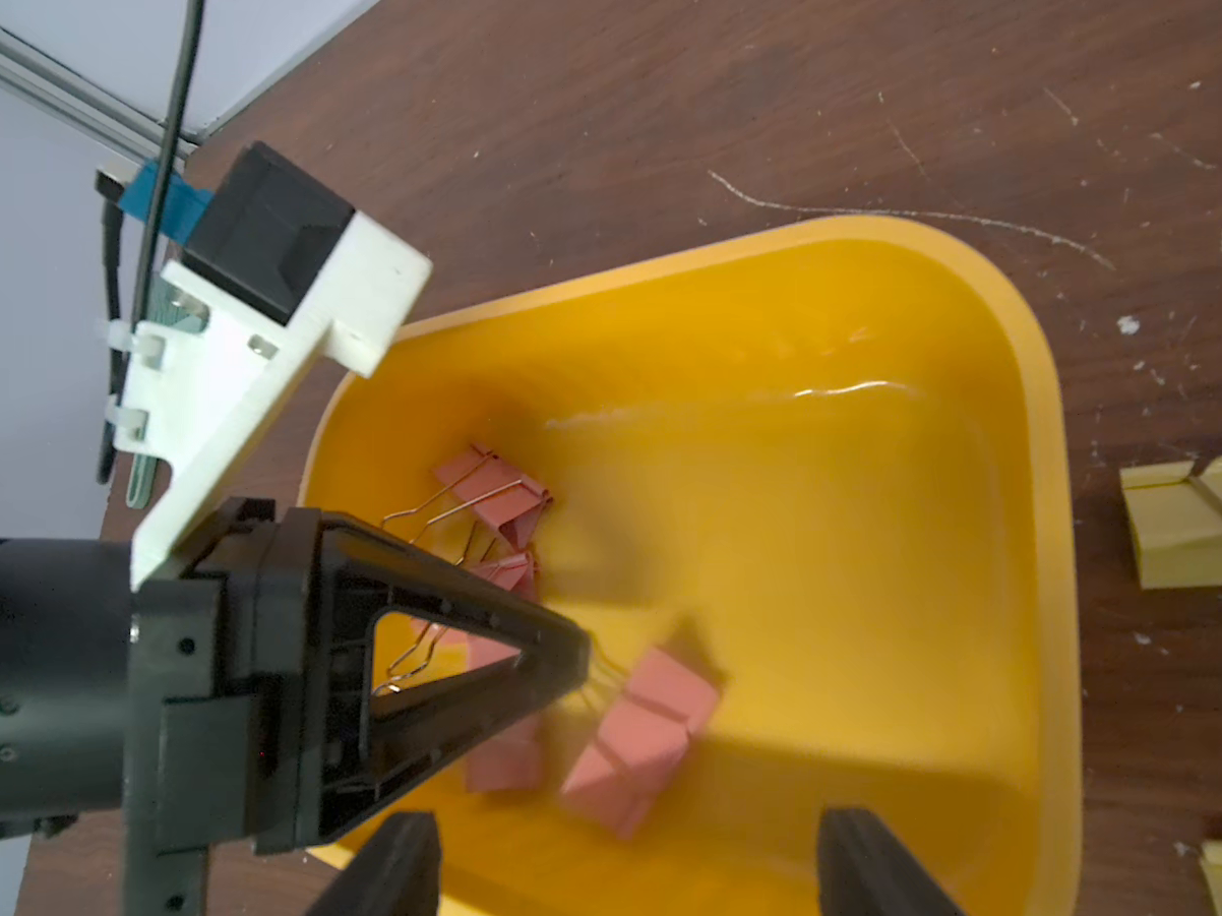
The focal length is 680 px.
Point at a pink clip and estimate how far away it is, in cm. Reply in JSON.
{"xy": [624, 769], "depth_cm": 21.9}
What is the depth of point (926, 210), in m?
0.222
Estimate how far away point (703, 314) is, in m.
0.199
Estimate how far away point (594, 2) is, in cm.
35.1
